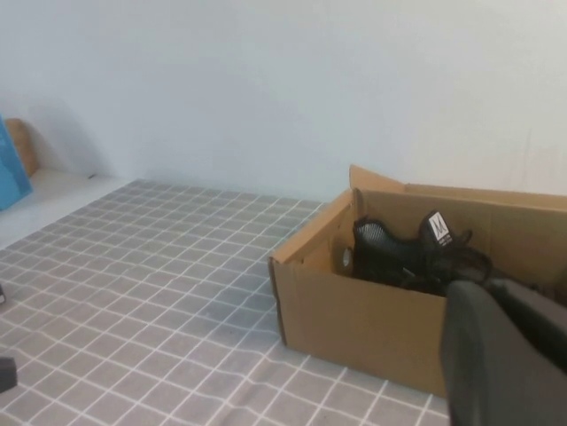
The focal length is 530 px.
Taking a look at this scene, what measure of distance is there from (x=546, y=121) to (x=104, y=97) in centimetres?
91.2

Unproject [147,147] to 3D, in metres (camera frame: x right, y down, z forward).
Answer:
(-0.295, -0.164, 1.230)

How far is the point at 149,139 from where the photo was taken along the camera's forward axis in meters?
1.215

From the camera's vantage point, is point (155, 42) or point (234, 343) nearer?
point (234, 343)

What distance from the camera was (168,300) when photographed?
30.80 inches

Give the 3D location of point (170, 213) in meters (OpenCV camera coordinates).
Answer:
(-0.213, -0.011, 1.081)

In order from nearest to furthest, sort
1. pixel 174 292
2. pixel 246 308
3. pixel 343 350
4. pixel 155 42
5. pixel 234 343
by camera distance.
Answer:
pixel 343 350, pixel 234 343, pixel 246 308, pixel 174 292, pixel 155 42

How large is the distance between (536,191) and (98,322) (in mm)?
667

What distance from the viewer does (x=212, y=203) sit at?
1.094m

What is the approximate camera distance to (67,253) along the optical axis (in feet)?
3.201

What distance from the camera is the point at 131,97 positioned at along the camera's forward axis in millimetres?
1181

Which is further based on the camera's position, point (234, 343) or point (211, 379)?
point (234, 343)

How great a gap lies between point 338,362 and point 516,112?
1.467 feet

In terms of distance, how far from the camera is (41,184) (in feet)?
4.477

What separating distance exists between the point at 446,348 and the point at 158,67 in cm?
107.8

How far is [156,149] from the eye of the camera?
1.217 meters

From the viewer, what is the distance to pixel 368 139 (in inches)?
36.22

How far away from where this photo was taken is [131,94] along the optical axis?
1.177 meters

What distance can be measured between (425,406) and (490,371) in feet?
1.701

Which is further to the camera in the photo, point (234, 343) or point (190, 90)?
point (190, 90)

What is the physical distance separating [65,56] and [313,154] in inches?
25.57

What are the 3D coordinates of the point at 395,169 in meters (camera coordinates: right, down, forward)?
(0.206, -0.086, 0.917)

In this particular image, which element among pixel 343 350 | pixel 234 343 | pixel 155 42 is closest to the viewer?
pixel 343 350
